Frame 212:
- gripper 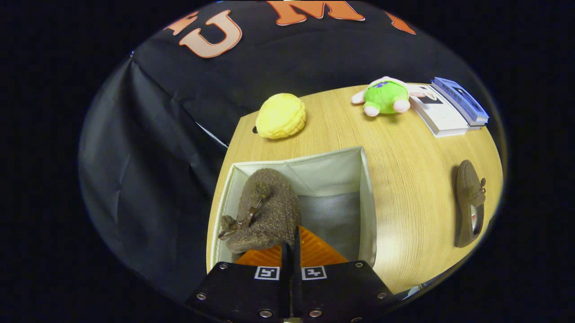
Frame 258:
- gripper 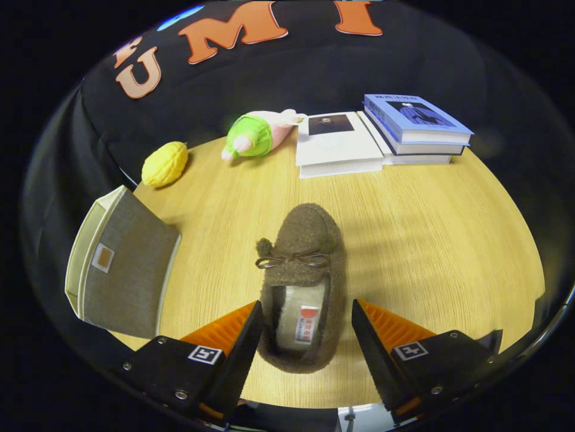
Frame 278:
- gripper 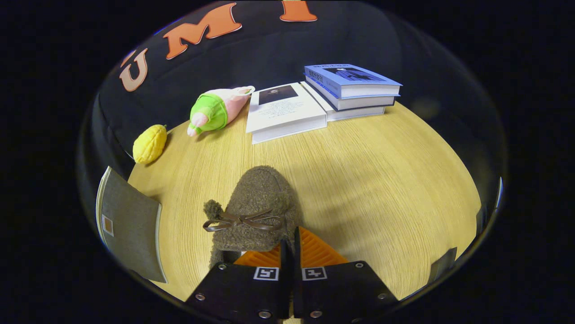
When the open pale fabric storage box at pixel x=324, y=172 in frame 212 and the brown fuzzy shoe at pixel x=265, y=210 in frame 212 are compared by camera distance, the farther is the open pale fabric storage box.
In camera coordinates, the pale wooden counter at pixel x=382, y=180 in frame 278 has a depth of 201 mm.
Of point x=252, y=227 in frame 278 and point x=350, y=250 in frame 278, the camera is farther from point x=350, y=250 in frame 278.
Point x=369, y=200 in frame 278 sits 185 mm from the camera.
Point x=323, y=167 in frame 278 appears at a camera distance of 235 mm.
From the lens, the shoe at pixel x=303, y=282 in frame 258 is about 172 mm away.
